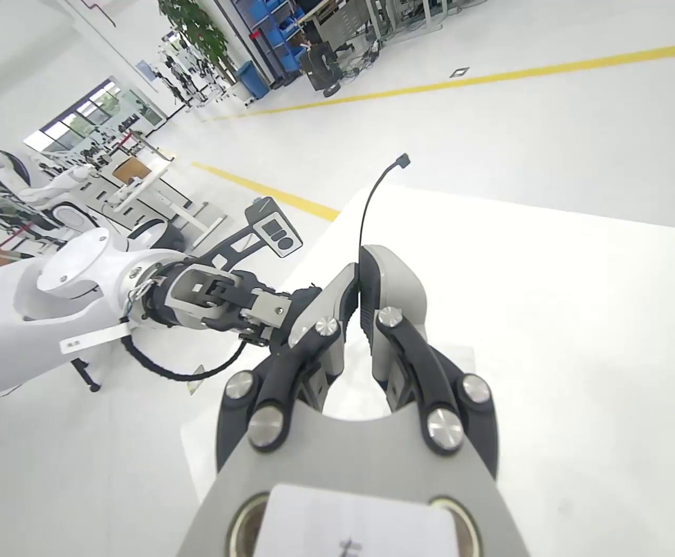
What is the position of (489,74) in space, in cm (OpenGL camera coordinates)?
(101.8, 144.2, -181.3)

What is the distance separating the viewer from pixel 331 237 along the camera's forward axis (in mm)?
500

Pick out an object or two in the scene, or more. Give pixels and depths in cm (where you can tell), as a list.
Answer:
- black zip tie [404, 161]
- white bench [526, 296]: 28.2 cm

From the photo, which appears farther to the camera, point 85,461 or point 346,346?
point 85,461

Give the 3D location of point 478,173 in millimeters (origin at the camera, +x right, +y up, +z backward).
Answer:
(701, 508, -1358)

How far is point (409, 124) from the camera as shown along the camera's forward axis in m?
1.96

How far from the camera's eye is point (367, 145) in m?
2.08

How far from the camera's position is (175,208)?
7.423 ft

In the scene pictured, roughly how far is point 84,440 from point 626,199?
3.43m

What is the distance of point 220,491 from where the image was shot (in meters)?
0.05

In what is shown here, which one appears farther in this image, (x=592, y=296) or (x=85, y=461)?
(x=85, y=461)

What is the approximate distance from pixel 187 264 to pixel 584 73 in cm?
221.2

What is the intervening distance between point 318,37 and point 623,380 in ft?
14.71

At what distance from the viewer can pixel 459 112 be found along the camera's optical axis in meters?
1.73

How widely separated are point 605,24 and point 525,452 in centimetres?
263.4

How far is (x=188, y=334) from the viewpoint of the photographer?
5.883 ft

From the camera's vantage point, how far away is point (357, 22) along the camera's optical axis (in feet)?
10.80

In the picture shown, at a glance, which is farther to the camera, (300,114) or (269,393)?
(300,114)
